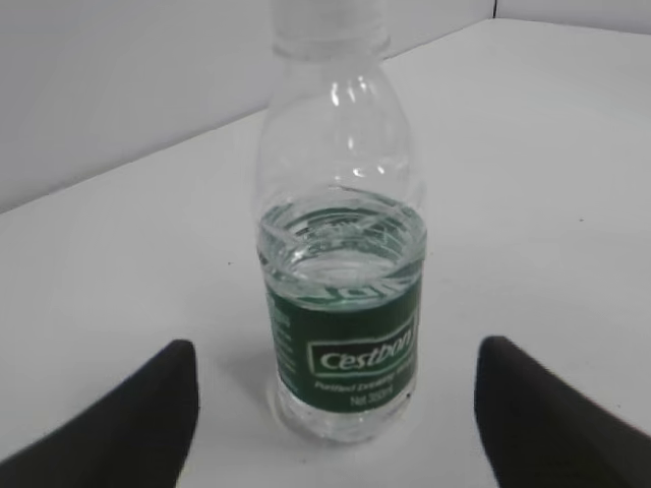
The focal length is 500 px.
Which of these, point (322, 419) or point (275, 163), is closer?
point (322, 419)

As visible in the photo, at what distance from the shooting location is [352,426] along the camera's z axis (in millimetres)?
193

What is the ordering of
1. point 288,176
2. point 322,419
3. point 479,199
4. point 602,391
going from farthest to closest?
point 288,176 > point 479,199 > point 602,391 > point 322,419

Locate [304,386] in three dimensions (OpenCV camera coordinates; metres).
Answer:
(-0.008, 0.059, 0.187)

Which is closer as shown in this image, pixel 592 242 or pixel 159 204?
pixel 592 242

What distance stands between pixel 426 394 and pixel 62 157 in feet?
1.114

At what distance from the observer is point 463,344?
250mm

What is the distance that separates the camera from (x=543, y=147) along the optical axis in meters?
0.419

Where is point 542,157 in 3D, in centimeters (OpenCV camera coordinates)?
(17.5, -5.7, 40.6)

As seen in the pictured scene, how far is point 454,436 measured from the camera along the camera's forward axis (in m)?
0.210

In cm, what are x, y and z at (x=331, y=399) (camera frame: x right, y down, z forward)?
(0.2, 6.3, 18.5)

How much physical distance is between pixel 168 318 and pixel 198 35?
285mm

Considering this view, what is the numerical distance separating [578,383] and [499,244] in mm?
107

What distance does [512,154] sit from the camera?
0.414 m

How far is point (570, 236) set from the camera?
1.042ft

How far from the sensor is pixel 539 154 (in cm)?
41.1

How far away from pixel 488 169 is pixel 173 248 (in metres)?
0.245

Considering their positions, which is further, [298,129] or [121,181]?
[298,129]

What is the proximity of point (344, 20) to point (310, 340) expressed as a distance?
49.0 cm

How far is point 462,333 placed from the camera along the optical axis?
255 mm

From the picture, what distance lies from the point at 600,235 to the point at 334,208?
0.226 meters

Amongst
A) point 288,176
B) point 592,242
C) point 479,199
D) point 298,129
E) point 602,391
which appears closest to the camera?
point 602,391

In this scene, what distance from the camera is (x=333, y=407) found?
0.613 ft
